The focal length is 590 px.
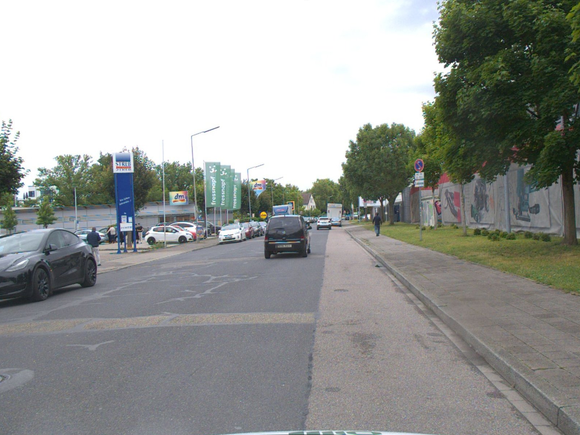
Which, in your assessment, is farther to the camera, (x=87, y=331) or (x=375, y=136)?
(x=375, y=136)

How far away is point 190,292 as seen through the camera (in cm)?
1252

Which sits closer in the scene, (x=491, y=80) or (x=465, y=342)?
(x=465, y=342)

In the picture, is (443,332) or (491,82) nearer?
(443,332)

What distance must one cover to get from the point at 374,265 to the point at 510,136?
19.2 feet

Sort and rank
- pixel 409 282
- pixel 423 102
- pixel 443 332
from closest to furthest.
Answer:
pixel 443 332
pixel 409 282
pixel 423 102

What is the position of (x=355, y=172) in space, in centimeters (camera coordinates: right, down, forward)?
(679, -441, 6006)

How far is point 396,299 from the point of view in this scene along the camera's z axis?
11114 mm

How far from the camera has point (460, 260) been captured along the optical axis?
54.8 ft

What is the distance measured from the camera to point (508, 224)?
27.0 metres

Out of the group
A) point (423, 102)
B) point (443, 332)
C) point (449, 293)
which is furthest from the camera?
point (423, 102)

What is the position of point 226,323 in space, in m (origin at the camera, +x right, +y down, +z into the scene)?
(-0.94, 1.48, 8.64)

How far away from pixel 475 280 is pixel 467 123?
876 cm

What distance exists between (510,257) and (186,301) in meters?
8.81

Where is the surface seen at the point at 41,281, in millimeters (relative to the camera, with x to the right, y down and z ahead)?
(-5498, 1358, 13111)

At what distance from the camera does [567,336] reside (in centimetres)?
652

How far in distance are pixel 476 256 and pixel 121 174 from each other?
26892 millimetres

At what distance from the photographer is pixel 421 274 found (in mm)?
13857

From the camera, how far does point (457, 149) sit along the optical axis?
18.0 meters

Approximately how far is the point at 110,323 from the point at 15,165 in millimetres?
17390

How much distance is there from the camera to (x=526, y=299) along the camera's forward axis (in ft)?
29.8

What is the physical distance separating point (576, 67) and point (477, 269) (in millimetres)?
5973

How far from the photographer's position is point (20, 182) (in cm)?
2442
